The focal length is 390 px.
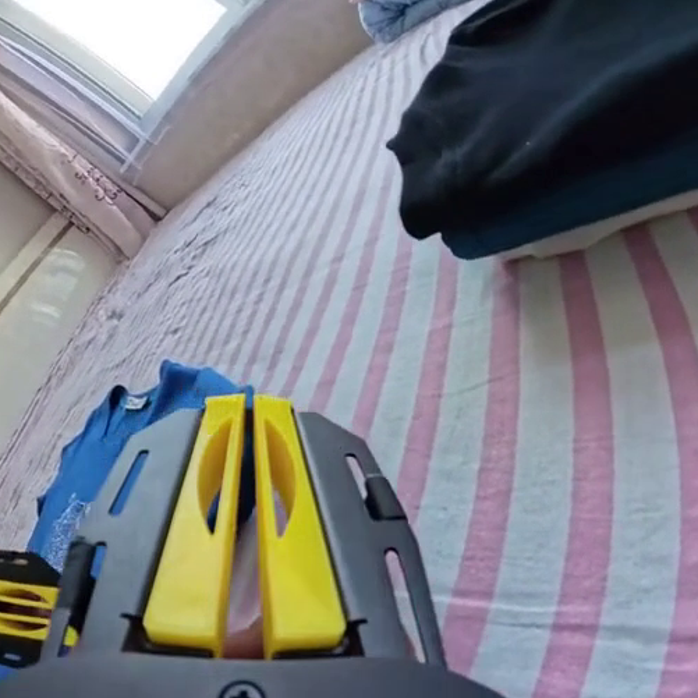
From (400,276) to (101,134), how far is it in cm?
320.5

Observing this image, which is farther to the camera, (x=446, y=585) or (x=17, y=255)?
(x=17, y=255)

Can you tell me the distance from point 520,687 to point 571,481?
98 millimetres

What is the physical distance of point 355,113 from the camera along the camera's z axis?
93.2 cm

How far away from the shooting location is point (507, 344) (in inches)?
10.31

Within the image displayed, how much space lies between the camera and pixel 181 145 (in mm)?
2415

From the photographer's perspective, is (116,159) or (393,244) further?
(116,159)

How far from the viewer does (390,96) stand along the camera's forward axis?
0.824m

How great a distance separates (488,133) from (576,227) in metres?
0.088

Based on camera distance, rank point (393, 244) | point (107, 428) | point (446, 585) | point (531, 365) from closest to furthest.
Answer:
point (446, 585) < point (531, 365) < point (393, 244) < point (107, 428)

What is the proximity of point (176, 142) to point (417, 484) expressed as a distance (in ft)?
9.572

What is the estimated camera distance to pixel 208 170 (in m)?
2.584

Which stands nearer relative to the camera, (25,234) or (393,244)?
(393,244)

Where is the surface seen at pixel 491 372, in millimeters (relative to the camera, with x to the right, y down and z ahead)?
(95, 14, 257)

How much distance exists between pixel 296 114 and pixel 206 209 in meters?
0.609

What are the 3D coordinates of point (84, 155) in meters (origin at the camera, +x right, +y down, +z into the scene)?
(-1.968, -1.634, 2.439)

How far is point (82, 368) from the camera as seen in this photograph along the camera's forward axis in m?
1.572

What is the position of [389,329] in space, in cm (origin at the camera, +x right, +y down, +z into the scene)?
(3.7, -1.8, 35.9)

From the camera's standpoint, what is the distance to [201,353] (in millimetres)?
644

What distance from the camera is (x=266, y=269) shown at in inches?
25.85

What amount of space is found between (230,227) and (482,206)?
3.081 ft

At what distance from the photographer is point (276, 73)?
78.21 inches

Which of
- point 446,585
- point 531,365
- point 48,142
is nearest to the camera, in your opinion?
point 446,585
